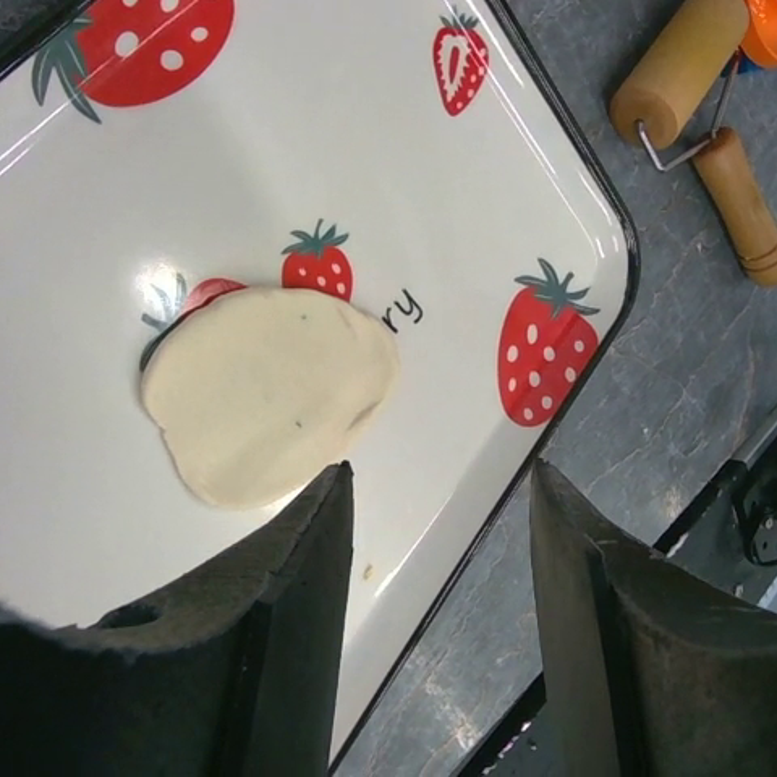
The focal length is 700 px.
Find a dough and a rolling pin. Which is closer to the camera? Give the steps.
Dough: pixel (271, 373), depth ≈ 27.8 cm
Rolling pin: pixel (661, 93), depth ≈ 35.8 cm
Compare the depths: 27.8 < 35.8
Closer to the camera: dough
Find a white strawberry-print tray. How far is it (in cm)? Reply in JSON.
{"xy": [224, 144], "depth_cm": 26.1}
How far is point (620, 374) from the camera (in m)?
0.42
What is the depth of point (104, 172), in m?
0.24
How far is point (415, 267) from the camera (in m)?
0.32
